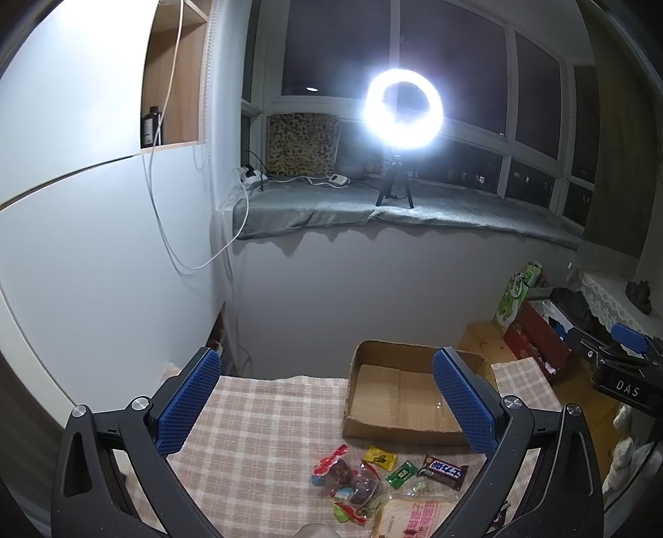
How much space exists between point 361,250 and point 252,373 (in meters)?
0.72

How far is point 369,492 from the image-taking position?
0.23 m

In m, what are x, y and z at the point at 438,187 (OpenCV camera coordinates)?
(0.647, -0.510, 1.313)

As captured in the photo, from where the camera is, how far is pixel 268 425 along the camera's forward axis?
34.7 cm

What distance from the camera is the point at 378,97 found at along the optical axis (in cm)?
62.8

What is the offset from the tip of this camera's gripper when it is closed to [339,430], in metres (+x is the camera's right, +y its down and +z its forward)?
(0.021, 0.210, 0.218)

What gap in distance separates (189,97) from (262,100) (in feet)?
2.54

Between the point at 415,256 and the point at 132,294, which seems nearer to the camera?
the point at 132,294

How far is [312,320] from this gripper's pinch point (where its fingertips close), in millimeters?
777

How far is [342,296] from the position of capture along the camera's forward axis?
0.85 m

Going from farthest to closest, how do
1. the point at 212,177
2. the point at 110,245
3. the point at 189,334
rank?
the point at 212,177 > the point at 189,334 > the point at 110,245

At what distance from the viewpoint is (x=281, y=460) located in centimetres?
29.6

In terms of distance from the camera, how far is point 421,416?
362mm

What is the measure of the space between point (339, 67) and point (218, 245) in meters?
1.19

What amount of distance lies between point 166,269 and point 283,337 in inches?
22.60

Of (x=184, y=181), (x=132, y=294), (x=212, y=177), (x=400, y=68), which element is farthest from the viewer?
(x=400, y=68)

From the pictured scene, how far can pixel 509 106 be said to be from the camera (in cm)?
111.7

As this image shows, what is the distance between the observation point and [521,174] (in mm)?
1352

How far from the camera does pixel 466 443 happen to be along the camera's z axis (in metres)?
0.30

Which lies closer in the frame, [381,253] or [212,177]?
[212,177]

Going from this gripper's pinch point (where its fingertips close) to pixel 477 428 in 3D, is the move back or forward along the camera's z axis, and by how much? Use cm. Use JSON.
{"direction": "back", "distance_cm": 6.7}

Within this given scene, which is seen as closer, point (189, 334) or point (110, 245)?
point (110, 245)

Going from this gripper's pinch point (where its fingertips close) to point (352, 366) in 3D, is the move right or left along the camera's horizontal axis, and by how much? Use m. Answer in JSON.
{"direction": "right", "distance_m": 0.042}

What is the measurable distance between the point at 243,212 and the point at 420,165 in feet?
3.80

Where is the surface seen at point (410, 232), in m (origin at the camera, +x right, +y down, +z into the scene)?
(0.258, -0.132, 0.749)

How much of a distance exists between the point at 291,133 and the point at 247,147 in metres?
0.24

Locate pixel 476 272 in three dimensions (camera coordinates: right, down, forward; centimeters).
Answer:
(55.4, -1.2, 83.0)
